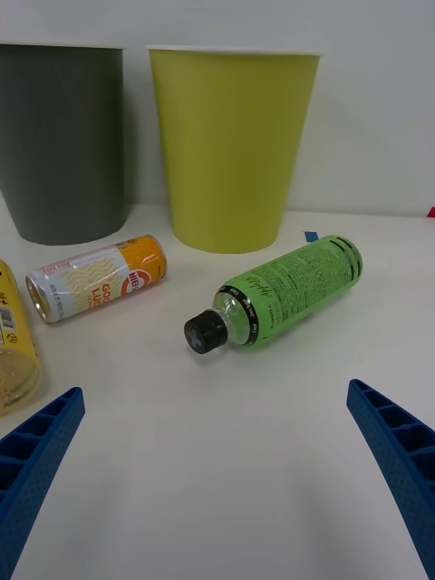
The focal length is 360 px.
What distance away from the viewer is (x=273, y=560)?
189mm

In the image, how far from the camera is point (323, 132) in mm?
545

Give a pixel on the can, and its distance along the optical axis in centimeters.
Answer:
[94, 277], 34.3 centimeters

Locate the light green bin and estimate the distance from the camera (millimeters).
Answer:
(230, 149), 393 millimeters

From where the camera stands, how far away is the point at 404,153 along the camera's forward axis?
55.8cm

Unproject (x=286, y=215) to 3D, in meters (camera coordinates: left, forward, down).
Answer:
(-0.119, 0.603, -0.128)

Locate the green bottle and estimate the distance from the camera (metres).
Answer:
(286, 289), 0.307 metres

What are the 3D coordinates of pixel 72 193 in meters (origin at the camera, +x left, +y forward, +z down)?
(0.182, 0.449, -0.124)

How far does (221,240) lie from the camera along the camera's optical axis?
46.6 cm

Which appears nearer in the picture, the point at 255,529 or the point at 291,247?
the point at 255,529

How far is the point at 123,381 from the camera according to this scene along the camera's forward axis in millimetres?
289

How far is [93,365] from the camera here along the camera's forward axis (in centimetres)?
30.2

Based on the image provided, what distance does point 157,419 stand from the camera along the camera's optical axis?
26.0 cm

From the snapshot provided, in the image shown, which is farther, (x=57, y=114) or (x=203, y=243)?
(x=203, y=243)

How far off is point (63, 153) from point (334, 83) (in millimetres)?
385

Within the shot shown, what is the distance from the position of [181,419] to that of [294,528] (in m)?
0.101

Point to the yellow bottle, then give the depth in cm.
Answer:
(14, 349), 23.6 cm

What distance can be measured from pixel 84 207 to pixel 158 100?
16.4cm

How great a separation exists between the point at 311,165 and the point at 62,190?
1.247 feet

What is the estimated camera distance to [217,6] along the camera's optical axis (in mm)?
458

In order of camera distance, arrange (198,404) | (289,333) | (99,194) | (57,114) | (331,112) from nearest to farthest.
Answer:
(198,404)
(289,333)
(57,114)
(99,194)
(331,112)

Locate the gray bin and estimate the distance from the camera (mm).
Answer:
(63, 145), 412 mm
